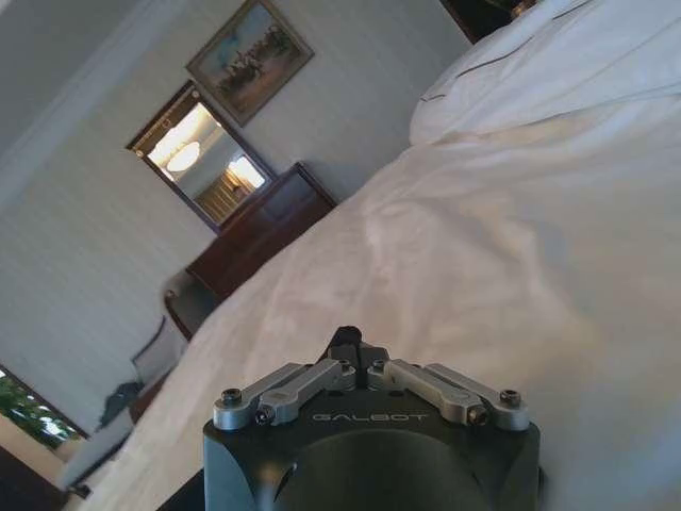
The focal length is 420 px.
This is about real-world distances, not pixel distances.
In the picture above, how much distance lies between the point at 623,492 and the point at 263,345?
0.58 metres

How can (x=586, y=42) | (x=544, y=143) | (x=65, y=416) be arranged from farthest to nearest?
1. (x=65, y=416)
2. (x=544, y=143)
3. (x=586, y=42)

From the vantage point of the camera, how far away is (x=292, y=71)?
10.268 feet

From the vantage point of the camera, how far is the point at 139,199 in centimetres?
334.4

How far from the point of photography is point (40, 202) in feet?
10.95

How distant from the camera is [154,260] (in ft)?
11.35

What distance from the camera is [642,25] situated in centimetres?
35.3

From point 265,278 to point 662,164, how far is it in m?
1.04

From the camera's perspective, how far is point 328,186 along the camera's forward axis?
3333mm

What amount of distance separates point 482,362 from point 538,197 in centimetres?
18.9

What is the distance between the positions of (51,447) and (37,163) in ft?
10.41

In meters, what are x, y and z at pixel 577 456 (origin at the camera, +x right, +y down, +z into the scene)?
(0.105, 0.086, 0.180)

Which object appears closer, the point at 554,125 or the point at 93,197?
the point at 554,125

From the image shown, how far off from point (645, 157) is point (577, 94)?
0.536 ft

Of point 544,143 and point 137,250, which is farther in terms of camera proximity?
point 137,250

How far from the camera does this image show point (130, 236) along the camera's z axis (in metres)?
3.41

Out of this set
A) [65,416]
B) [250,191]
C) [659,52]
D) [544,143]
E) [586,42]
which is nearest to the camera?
[659,52]

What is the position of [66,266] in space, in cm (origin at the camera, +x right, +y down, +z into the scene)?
(-225.5, 6.3, 346.5)

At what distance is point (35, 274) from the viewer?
3.47m

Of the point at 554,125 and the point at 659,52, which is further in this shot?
the point at 554,125

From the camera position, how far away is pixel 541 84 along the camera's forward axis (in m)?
0.52

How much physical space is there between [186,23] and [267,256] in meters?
1.82

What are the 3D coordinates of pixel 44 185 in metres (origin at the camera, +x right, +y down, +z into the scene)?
(-2.332, -0.587, 3.305)
